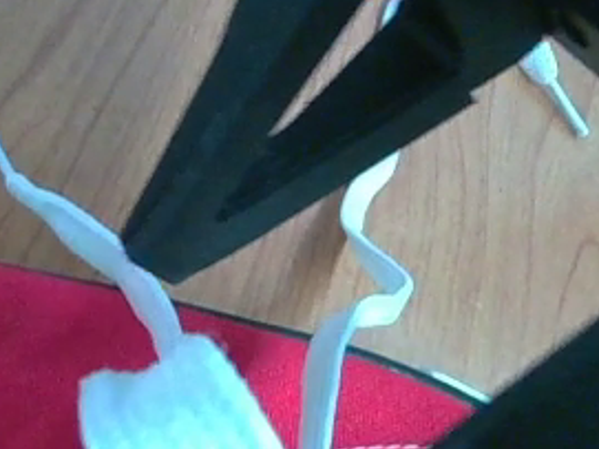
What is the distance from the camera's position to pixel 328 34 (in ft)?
0.382

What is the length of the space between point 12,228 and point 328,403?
80mm

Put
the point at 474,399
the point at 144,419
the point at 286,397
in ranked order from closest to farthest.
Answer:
the point at 144,419 < the point at 286,397 < the point at 474,399

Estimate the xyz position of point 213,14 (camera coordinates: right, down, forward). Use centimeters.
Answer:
(-2.3, -5.6, 22.7)

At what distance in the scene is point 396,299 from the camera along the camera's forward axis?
0.188 metres

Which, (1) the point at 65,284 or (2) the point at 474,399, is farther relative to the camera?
(2) the point at 474,399

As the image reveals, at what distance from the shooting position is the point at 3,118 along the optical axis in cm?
18.9

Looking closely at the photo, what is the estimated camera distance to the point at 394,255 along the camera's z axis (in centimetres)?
23.2

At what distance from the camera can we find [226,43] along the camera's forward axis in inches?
4.58

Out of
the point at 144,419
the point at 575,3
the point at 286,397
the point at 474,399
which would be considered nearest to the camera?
the point at 144,419

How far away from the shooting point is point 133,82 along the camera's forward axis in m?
0.209

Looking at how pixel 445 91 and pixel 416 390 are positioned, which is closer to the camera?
pixel 445 91

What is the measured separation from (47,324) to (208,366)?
0.072 metres

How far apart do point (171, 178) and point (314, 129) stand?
1.19 inches

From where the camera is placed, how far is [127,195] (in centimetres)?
19.9

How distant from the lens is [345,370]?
17.9 centimetres

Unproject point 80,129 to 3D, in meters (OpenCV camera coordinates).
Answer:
(-0.052, -0.022, 0.198)

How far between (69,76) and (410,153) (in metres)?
0.096

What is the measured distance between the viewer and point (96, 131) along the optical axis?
0.657 feet

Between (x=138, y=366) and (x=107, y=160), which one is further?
(x=107, y=160)

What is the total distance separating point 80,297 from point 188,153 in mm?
48

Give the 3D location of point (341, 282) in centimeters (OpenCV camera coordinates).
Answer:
(1.0, 1.4, 22.1)

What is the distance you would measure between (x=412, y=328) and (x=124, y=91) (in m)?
0.094
